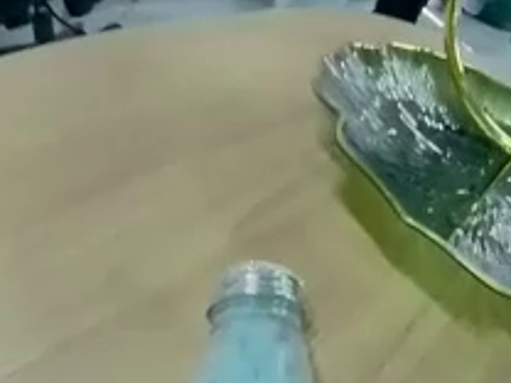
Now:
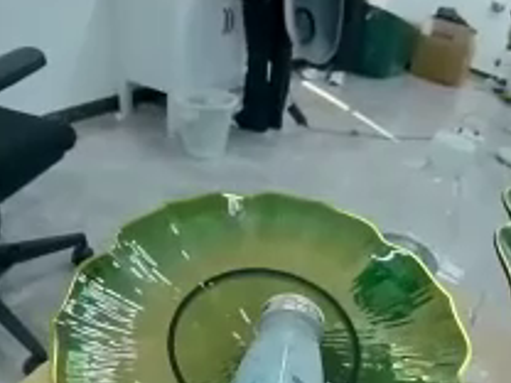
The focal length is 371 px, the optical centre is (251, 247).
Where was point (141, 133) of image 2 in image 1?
[247, 3]
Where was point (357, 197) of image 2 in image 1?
hidden
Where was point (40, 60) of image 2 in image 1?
out of view
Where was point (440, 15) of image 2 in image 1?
out of view
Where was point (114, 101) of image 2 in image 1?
out of view
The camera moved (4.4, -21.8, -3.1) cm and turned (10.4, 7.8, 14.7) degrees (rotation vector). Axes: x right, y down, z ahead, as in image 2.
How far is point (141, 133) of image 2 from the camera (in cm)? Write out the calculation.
Same point in image 1: (247, 3)
Lens distortion: too large to triangulate
Depth by eye ≈ 177.8 cm
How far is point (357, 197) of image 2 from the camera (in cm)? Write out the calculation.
Same point in image 1: hidden, so can't triangulate
Depth by eye ≈ 155.5 cm
